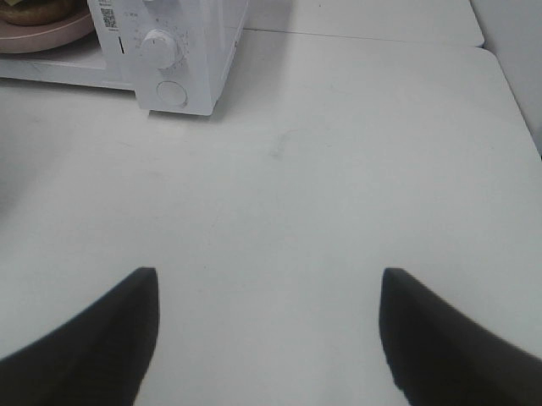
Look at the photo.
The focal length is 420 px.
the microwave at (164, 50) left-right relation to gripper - Left.
